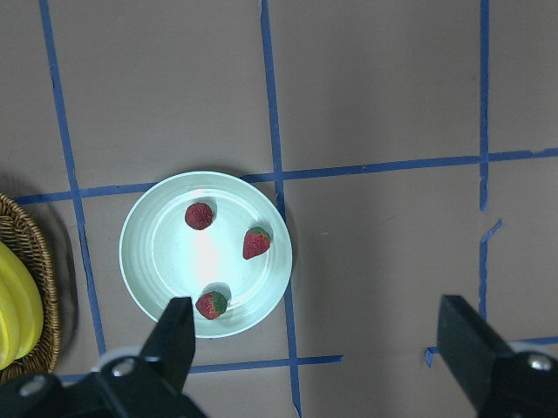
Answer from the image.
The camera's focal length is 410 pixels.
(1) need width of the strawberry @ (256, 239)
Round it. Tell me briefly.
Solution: For the strawberry @ (256, 239), the width is 3cm.
